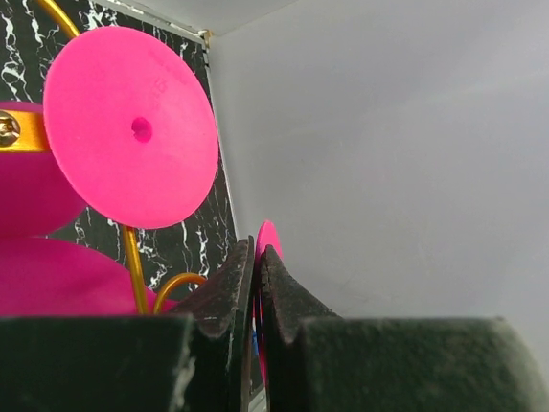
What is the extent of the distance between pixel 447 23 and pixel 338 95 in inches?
7.85

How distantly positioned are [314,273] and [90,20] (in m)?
0.567

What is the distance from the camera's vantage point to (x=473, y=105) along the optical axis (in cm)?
57.5

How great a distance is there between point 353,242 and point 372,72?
0.301 metres

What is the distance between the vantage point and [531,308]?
56.8 cm

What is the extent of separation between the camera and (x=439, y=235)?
0.617 metres

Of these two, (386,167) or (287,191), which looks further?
(287,191)

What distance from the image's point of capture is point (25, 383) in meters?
0.030

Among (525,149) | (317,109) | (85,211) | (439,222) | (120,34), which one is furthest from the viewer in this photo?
(317,109)

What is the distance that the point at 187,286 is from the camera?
61.9 centimetres

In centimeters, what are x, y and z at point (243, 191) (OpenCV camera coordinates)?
(-6.5, -3.1, 79.2)

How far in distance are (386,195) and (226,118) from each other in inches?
14.52

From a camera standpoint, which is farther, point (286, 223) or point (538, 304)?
point (286, 223)

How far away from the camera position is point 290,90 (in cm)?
72.3

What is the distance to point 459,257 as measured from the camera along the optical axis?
0.606 meters

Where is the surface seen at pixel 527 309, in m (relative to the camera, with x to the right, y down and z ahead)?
(0.379, 0.156, 0.570)

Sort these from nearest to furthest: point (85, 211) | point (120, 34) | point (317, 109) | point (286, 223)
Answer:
1. point (120, 34)
2. point (85, 211)
3. point (317, 109)
4. point (286, 223)

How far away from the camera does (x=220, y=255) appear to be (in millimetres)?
707

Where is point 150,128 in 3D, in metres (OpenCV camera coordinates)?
(-0.048, -0.030, 0.142)

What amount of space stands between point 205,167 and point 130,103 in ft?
0.139

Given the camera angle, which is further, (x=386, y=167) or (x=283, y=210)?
(x=283, y=210)

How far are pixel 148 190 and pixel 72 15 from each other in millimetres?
497

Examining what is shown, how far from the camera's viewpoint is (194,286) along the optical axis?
63.5 cm
